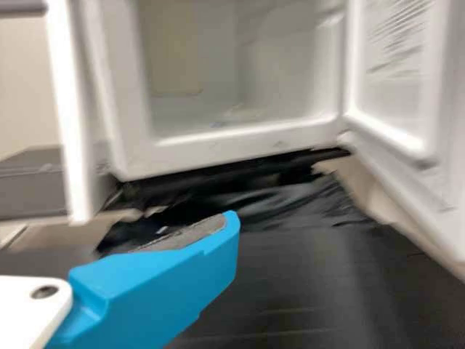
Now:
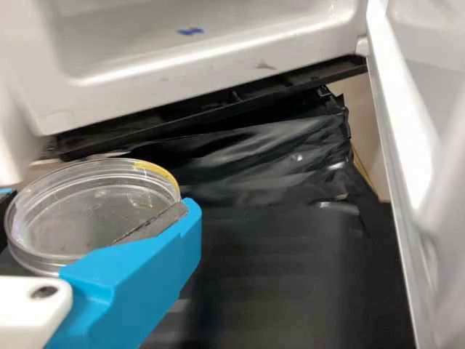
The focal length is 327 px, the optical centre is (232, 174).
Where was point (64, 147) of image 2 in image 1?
[136, 192]
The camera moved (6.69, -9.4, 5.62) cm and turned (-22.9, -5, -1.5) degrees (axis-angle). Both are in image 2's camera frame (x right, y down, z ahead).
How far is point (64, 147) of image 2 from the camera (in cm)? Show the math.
In image 1: (136, 192)
Lens distortion: small
Corrected for the turn = (136, 192) rotated by (22.9, 5, 1.5) degrees = (163, 55)
Shift in x = 163 - 64 = 99 px
Pixels from centre = 163 - 232 = -69 px
Depth = (focal length * move right - pixels from centre * move ahead) / shift = (327 * 6.69 - (-69) * 5.62) / 99 = (2187.63 - (-387.78)) / 99 = 2575.41 / 99 = 26.0 cm
